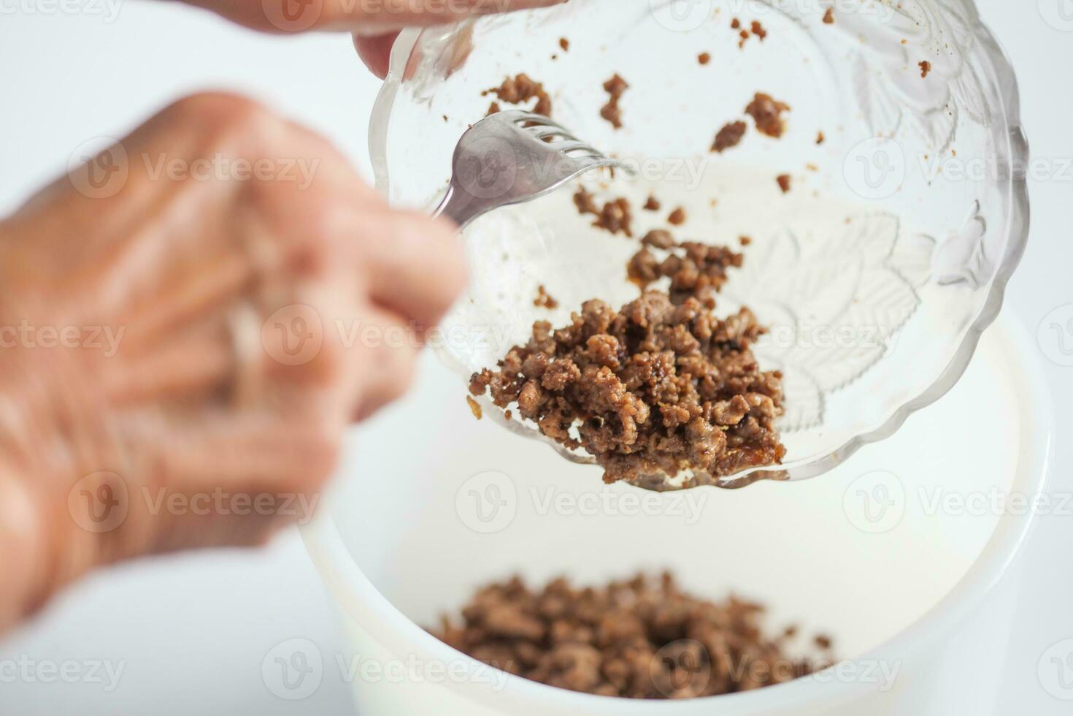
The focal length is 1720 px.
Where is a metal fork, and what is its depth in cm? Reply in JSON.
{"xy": [514, 164], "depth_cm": 52.2}
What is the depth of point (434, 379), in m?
0.602
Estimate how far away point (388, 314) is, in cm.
42.2
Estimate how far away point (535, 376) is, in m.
0.525
